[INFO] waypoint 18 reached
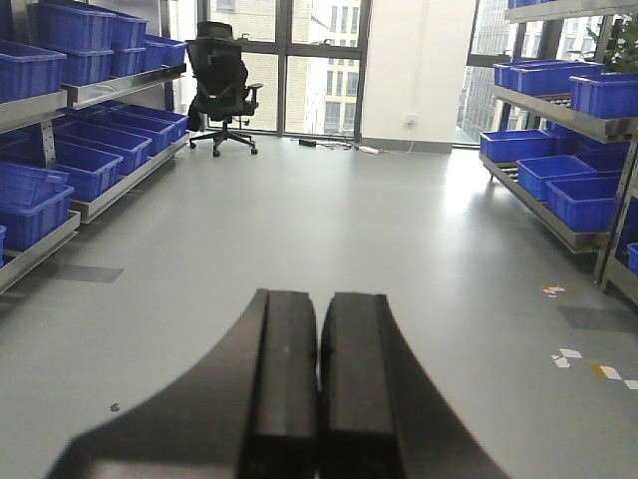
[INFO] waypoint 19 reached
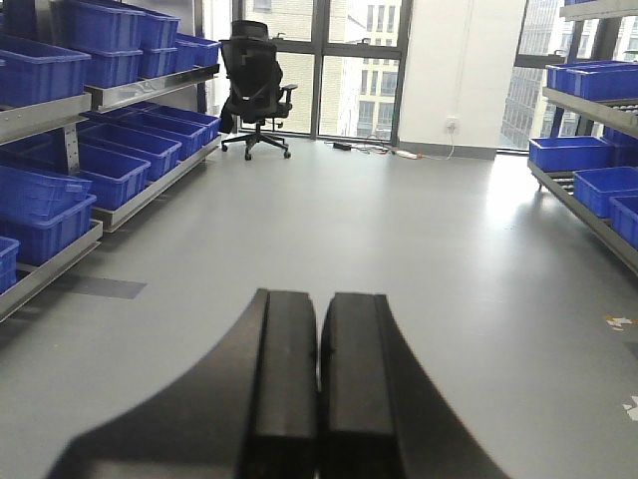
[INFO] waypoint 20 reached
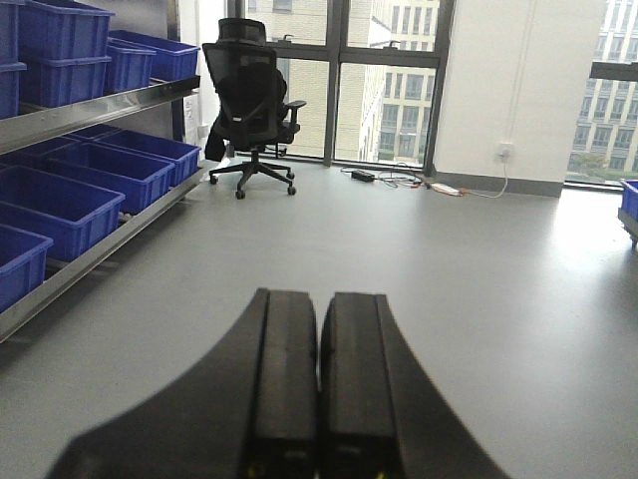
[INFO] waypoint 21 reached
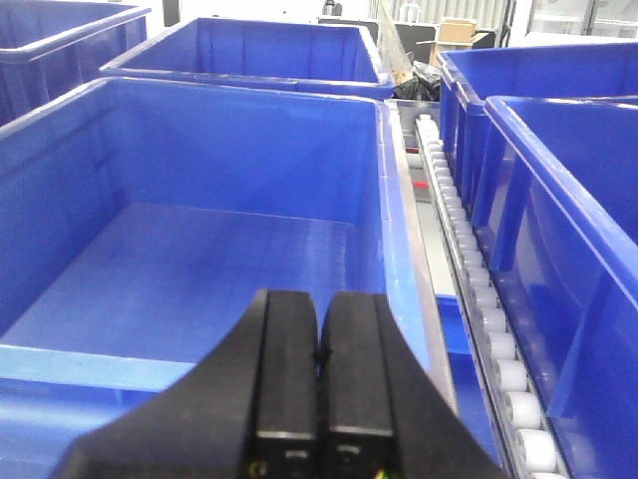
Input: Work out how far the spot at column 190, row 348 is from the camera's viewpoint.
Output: Approx. 0.43 meters
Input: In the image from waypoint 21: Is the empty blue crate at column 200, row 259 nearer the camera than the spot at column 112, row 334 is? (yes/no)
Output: No
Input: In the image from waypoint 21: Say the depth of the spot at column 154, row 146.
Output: Approx. 0.59 meters
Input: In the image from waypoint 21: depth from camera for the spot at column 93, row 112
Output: Approx. 0.52 meters
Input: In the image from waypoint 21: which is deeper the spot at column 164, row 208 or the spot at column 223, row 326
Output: The spot at column 164, row 208
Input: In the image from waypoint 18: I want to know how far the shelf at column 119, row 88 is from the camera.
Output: Approx. 2.64 meters
